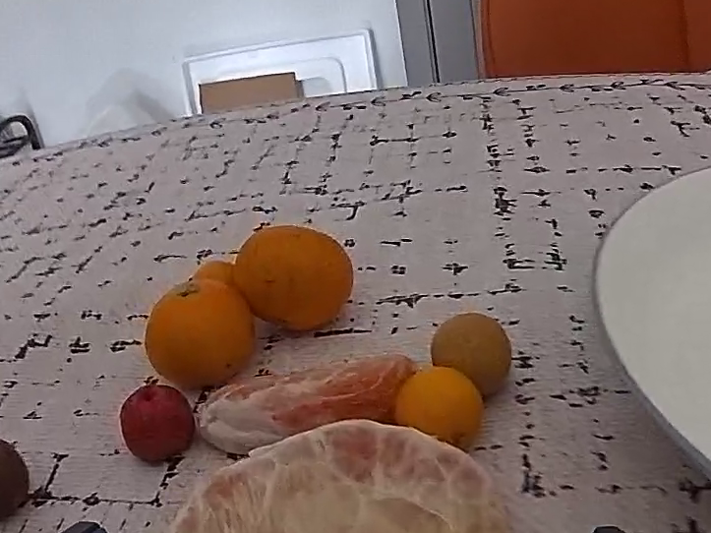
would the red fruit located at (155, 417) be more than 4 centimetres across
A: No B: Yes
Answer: A
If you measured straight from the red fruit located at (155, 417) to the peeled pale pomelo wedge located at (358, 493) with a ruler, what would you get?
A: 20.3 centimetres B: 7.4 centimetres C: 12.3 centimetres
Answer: B
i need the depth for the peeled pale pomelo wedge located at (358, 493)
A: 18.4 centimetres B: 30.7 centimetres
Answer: A
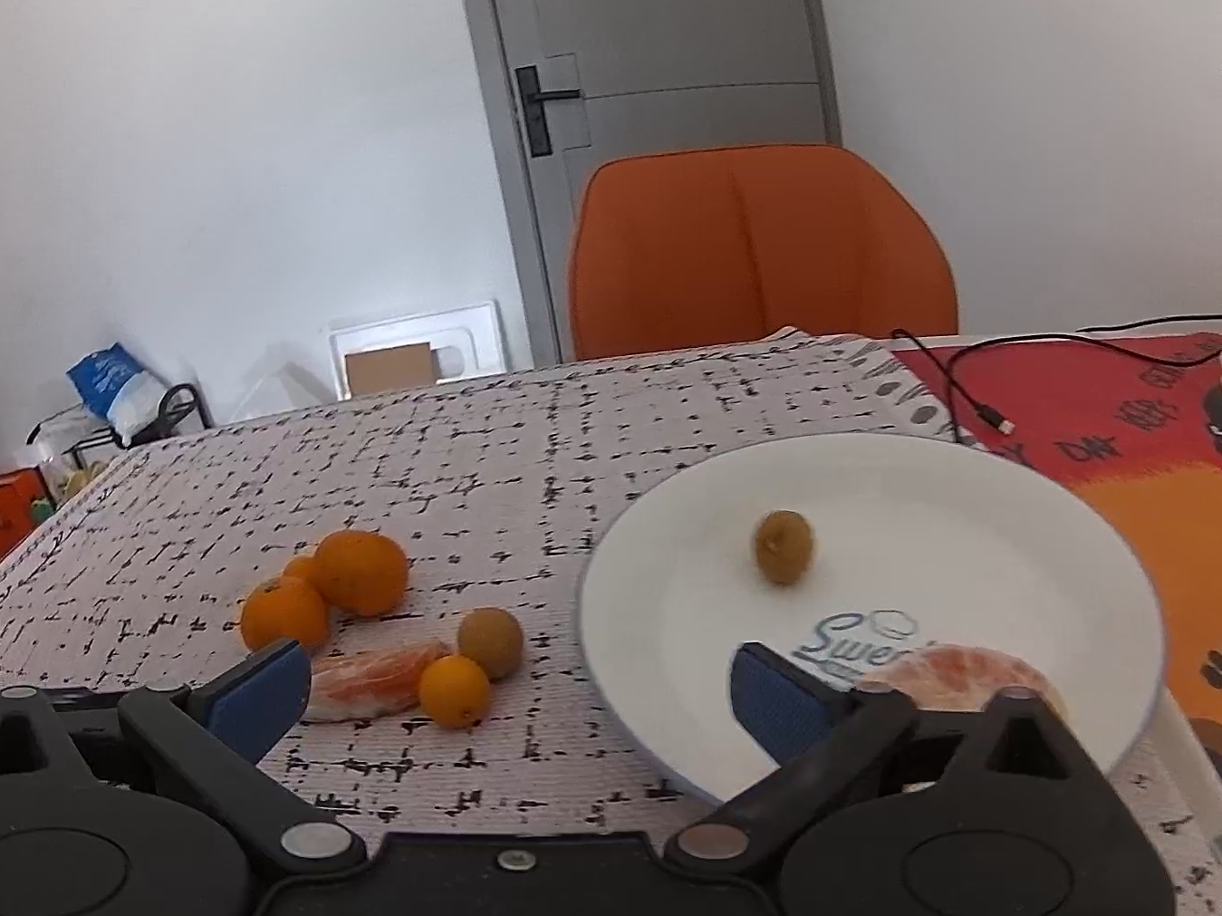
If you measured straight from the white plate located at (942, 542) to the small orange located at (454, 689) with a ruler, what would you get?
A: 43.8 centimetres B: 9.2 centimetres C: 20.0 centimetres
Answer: C
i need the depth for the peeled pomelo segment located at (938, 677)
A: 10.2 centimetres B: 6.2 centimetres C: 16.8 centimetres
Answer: C
